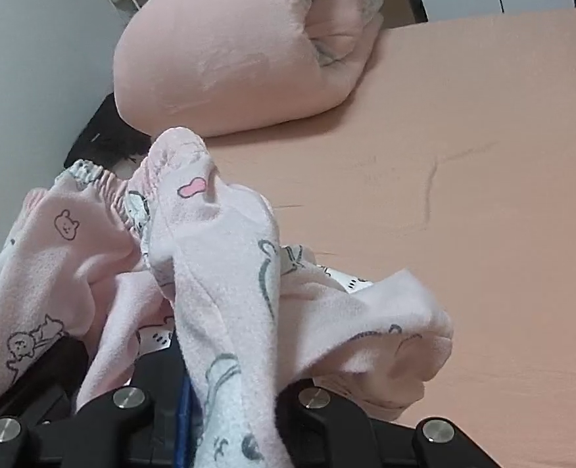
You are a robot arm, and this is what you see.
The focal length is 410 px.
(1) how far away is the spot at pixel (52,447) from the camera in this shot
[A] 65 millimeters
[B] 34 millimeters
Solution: [A]
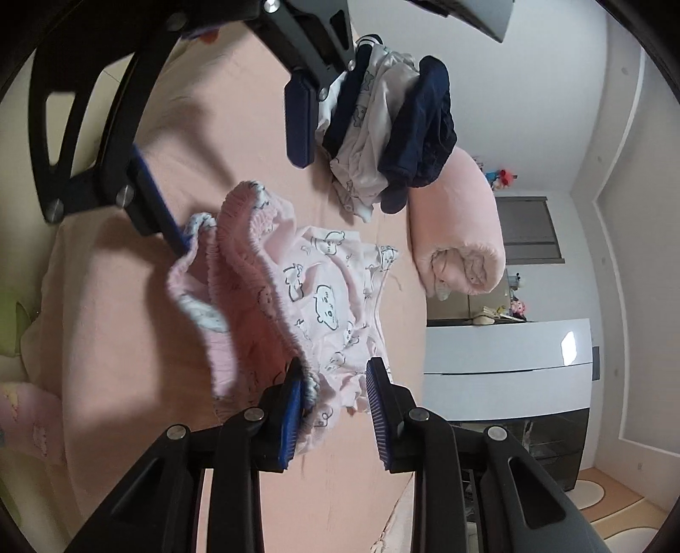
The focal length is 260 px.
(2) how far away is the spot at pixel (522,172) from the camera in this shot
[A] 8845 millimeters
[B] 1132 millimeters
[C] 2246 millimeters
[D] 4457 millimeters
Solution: [C]
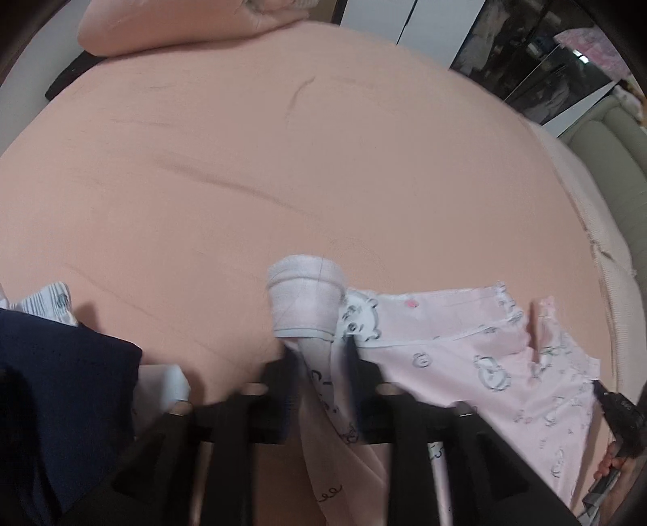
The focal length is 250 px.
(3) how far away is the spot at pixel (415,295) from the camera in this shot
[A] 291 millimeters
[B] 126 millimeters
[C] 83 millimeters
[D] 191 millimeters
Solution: [D]
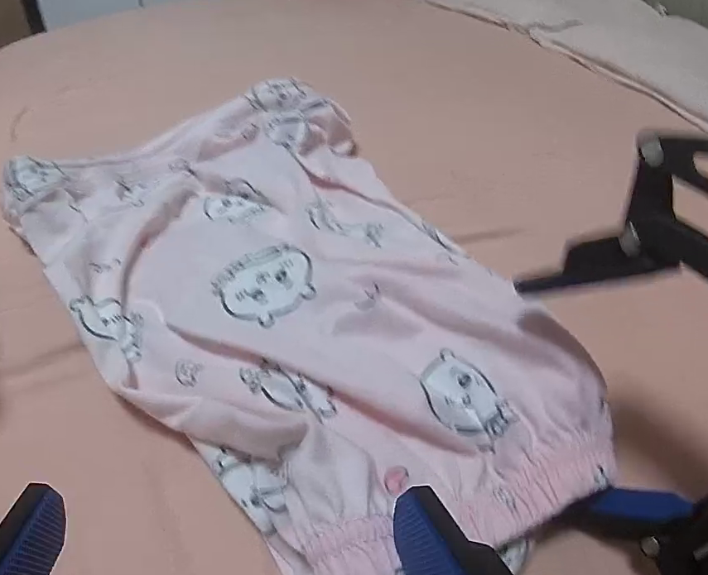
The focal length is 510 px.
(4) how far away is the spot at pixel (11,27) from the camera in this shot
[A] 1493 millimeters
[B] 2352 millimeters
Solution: [A]
